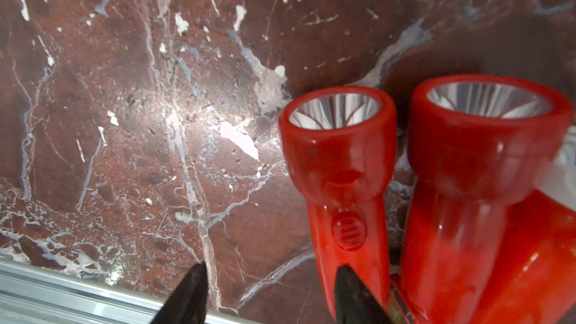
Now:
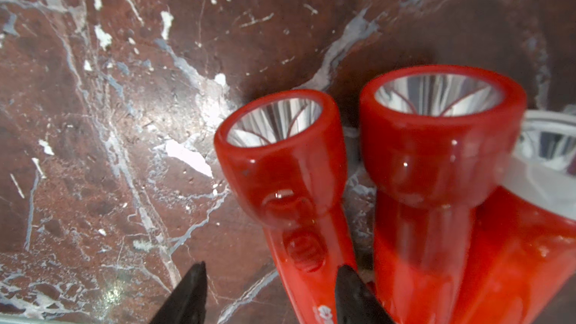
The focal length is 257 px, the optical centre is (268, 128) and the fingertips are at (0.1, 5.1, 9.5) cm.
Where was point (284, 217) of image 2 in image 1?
[334, 197]
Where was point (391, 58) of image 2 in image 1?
[440, 65]
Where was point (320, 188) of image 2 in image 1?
[370, 175]
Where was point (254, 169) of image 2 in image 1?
[314, 149]
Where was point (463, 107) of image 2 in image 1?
[512, 112]
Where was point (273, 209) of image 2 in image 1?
[329, 186]
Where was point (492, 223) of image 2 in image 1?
[523, 225]
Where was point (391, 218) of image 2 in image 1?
[430, 209]
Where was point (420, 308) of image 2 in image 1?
[444, 301]
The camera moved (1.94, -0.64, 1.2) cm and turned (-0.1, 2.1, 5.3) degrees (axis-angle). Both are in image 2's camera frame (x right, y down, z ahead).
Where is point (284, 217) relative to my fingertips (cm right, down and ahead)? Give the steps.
Match in image 1: (334, 197)
Lens distortion: small
Without the rotation = (334, 197) rotated by (0.1, -2.1, -5.3) degrees = (330, 190)
Parallax in x = 330 - 284 = 46 px
Pixels from centre = 330 - 268 = 62 px
Depth = (focal length · move right - pixels from centre · move ahead) / parallax = (257 · 1.94 - 62 · 1.2) / 46 = (498.58 - 74.4) / 46 = 424.18 / 46 = 9.2 cm
Right of the camera ≈ 0.6 cm
Down from the camera ≈ 3.0 cm
Offset = (right, down, depth) - fingertips = (0.6, 3.0, 9.2) - (0.1, 5.1, 9.5) = (0.5, -2.1, -0.3) cm
Between the fingers? no
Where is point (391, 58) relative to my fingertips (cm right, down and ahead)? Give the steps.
Match in image 1: (440, 65)
Lens distortion: small
Without the rotation = (440, 65) rotated by (0.1, -2.1, -5.3) degrees = (420, 51)
Parallax in x = 420 - 391 = 29 px
Pixels from centre = 420 - 268 = 152 px
Depth = (focal length · move right - pixels from centre · move ahead) / parallax = (257 · 1.94 - 152 · 1.2) / 29 = (498.58 - 182.4) / 29 = 316.18 / 29 = 10.9 cm
Right of the camera ≈ 5.2 cm
Down from the camera ≈ -2.8 cm
Offset = (right, down, depth) - fingertips = (5.2, -2.8, 10.9) - (0.1, 5.1, 9.5) = (5.1, -7.9, 1.4) cm
Between the fingers? no
